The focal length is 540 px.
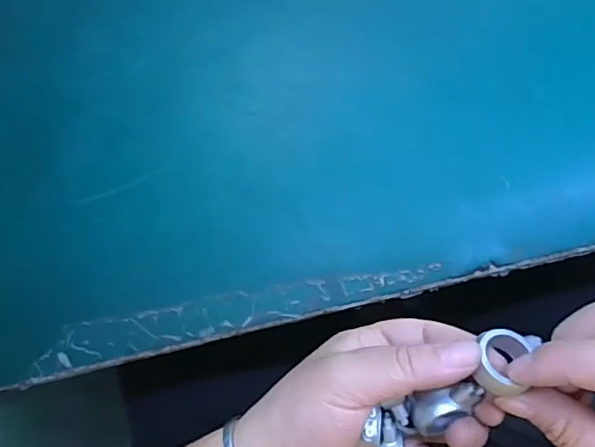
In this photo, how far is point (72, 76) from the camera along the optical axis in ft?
1.01

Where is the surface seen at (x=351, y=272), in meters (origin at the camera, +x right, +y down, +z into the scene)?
(0.028, 0.026, 0.274)

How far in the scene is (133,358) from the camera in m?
0.28

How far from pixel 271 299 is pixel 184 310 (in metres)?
0.05

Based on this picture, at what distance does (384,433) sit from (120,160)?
0.652ft

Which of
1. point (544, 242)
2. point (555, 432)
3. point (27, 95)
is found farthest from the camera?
point (27, 95)

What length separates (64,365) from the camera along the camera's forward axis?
277 mm

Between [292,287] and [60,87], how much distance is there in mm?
172

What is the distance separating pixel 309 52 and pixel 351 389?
0.19 metres

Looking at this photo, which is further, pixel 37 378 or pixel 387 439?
pixel 37 378

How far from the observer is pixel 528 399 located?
211mm

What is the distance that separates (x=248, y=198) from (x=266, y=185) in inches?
0.47

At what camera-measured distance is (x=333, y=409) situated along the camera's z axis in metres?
0.21

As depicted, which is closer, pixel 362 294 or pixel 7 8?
pixel 362 294

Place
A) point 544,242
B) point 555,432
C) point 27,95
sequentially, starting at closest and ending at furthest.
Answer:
point 555,432, point 544,242, point 27,95

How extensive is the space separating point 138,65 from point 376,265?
173 mm

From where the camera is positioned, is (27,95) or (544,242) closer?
(544,242)

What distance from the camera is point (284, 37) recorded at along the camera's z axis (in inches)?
12.18

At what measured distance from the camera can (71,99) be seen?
30.3 cm

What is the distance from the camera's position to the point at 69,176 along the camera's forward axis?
295 mm

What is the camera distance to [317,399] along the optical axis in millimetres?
212

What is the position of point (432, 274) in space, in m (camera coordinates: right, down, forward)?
(0.068, 0.026, 0.271)

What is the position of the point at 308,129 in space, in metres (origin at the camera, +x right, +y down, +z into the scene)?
(0.006, -0.050, 0.300)
